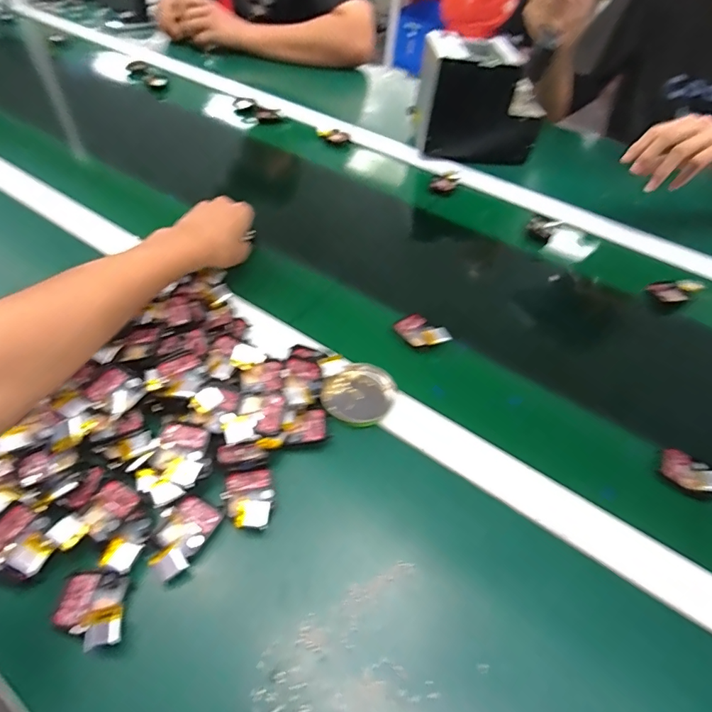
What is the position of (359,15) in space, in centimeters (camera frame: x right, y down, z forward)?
(0.8, -69.1, 93.7)

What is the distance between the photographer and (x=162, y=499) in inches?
13.35

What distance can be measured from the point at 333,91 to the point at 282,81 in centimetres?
11.6

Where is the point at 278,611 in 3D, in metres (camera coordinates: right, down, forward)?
(-0.053, 0.176, 0.318)

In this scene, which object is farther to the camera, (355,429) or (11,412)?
(355,429)

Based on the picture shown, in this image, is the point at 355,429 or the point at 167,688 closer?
the point at 167,688

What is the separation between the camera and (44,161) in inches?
51.92

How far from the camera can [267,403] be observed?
394 millimetres

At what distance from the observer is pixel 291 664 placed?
298 mm

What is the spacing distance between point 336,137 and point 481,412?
1.805ft

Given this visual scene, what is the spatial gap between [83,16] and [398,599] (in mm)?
1437

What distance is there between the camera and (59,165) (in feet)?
4.395

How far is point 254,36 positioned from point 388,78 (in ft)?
0.970

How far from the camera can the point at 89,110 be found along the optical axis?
1.276m

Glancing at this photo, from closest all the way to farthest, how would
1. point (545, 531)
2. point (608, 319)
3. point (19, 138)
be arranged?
1. point (545, 531)
2. point (608, 319)
3. point (19, 138)

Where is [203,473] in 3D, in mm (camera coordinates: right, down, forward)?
(-117, 90, 353)

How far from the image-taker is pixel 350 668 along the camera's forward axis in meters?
0.299

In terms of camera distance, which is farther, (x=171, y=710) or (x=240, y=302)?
(x=240, y=302)

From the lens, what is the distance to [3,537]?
1.047ft

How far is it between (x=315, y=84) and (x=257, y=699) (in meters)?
1.119

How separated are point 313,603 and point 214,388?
186 millimetres

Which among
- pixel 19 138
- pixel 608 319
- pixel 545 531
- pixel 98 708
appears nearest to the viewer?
pixel 98 708

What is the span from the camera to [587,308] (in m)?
1.049
